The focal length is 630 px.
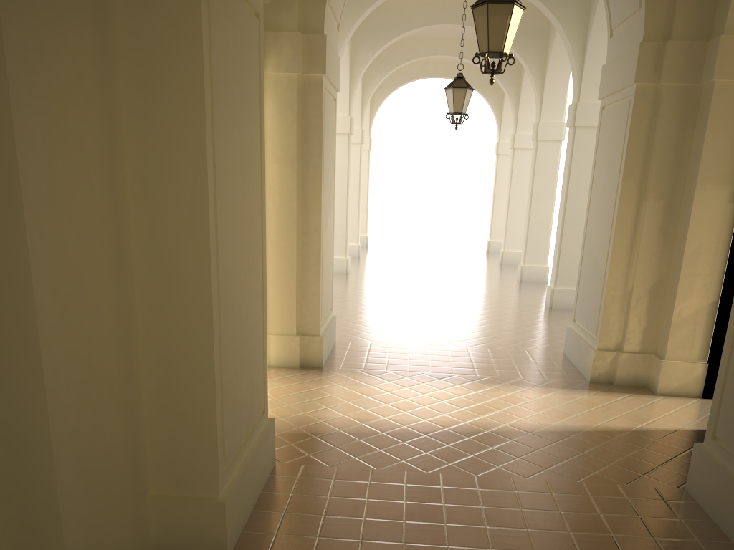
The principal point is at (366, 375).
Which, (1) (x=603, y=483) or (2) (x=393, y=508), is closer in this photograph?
(2) (x=393, y=508)

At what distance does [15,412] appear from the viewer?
2816 mm

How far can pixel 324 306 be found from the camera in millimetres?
8585

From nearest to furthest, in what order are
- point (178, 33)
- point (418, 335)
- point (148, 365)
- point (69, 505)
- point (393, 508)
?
point (69, 505) < point (178, 33) < point (148, 365) < point (393, 508) < point (418, 335)

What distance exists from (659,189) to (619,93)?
1374mm

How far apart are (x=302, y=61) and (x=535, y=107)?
1376 cm

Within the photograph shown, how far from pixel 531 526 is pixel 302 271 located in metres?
4.69

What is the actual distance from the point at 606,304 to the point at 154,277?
6.05 metres

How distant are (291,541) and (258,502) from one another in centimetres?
62

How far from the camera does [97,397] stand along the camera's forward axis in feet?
10.7

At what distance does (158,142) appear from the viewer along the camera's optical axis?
134 inches

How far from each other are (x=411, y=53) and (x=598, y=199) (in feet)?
42.5

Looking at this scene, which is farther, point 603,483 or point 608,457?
point 608,457

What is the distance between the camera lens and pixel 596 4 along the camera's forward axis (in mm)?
11192

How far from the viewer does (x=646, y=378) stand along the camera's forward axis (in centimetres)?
802

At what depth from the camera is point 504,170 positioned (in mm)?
23232

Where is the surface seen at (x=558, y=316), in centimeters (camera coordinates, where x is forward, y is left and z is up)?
(1237, -376, 116)

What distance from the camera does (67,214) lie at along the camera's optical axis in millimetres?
2877

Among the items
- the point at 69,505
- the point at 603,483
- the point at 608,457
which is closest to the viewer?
the point at 69,505

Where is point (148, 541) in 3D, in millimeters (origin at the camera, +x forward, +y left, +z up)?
(4036, 1403, -1073)

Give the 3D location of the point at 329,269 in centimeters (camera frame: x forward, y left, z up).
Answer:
(891, 53, 150)

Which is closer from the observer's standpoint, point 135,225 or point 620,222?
point 135,225

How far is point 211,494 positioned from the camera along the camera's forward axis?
4.00m
